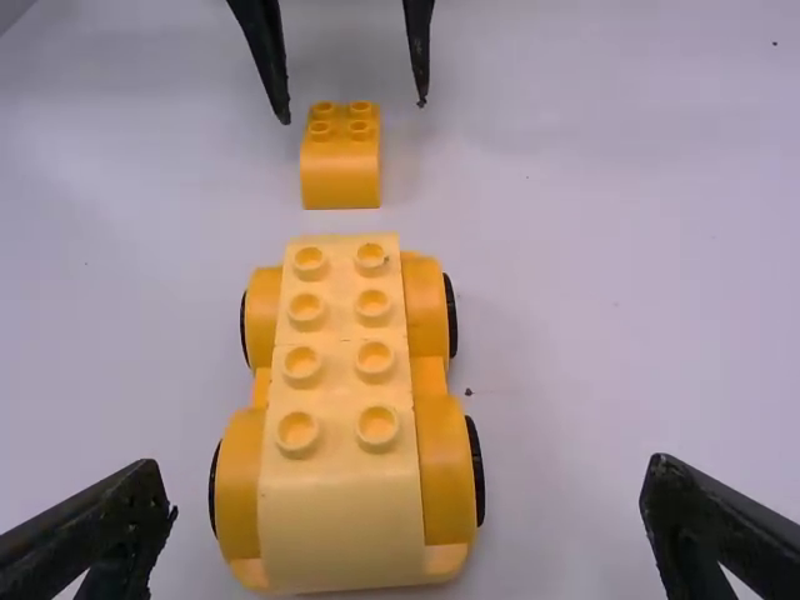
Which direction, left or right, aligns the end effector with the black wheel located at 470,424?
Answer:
Right, that's it.
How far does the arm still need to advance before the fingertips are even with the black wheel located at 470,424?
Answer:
Estimated 0.024 m.
